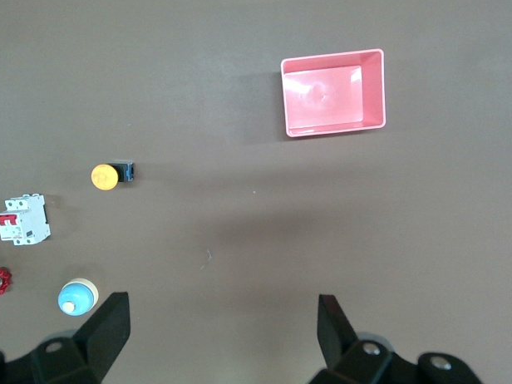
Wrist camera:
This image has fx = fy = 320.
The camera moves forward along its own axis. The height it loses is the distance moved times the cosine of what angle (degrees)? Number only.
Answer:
12
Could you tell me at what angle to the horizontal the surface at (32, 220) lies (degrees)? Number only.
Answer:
89
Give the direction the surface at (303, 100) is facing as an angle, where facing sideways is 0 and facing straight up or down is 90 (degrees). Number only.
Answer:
89
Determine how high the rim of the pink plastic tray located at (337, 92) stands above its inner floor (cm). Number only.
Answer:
6.5
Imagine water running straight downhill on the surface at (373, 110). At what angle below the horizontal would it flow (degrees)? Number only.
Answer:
86
